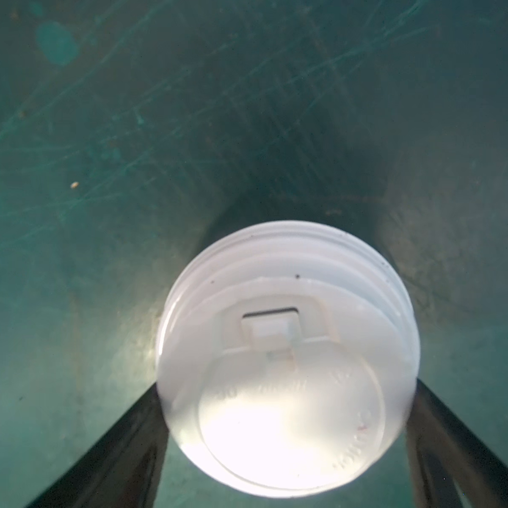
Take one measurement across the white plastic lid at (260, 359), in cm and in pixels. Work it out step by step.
Physical size ≈ 8.2 cm
Endpoints: (156, 359), (419, 359)
Size in the image = 419 − 156 = 263 px
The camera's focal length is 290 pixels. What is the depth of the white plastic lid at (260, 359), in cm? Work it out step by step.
Depth = focal length × physical size / size in the image = 290 × 8.2 / 263 = 9.0 cm
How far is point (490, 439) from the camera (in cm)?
12.8
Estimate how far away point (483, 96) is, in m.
0.095
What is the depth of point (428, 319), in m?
0.115
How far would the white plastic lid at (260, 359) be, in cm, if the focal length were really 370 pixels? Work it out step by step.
Depth = focal length × physical size / size in the image = 370 × 8.2 / 263 = 11.5 cm
